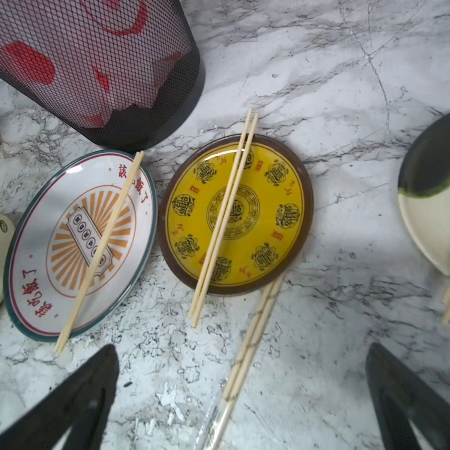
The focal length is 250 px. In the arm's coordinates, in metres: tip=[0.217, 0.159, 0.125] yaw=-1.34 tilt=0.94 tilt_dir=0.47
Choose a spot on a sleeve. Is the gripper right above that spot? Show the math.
Sleeve: pixel (214, 414)
Going straight down, the gripper lands at: (288, 354)
Offset right in the image ≈ -0.060 m
Offset up in the image ≈ -0.039 m
Image right, in the arm's axes = (cos(yaw), sin(yaw)) = (cos(-1.34), sin(-1.34)) = (0.229, -0.973)
Image up, in the arm's axes = (-sin(yaw), cos(yaw)) = (0.973, 0.229)
Move = offset right * image right + offset up * image up = -0.060 * (0.229, -0.973) + (-0.039) * (0.973, 0.229) = (-0.052, 0.049) m
Target = tip + move = (0.217, 0.159) + (-0.052, 0.049) = (0.165, 0.208) m
Distance to move = sqrt((-0.052)^2 + 0.049^2) = 0.071 m
Lined up (within 0.02 m)? 0.071 >= 0.02, so no
